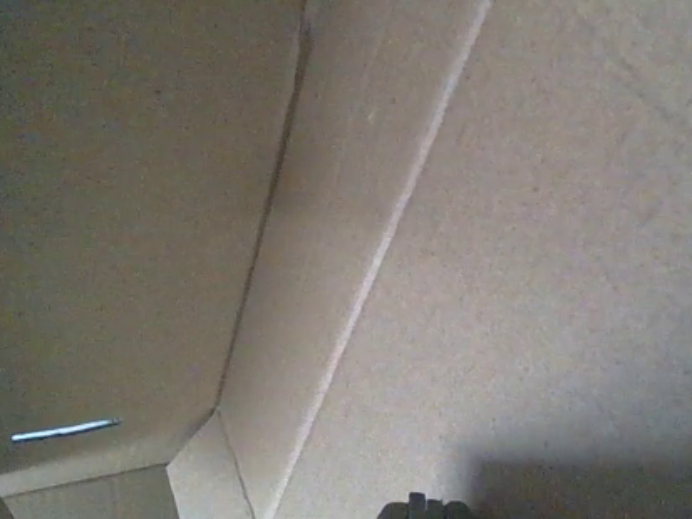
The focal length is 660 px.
depth of the cardboard panel located at (x=634, y=205)
[mm]
65

Estimate depth: the spot at pixel (x=206, y=400). [mm]
222

Next, the distance between the spot at pixel (x=206, y=400) and the cardboard panel located at (x=634, y=205). [mm]
183

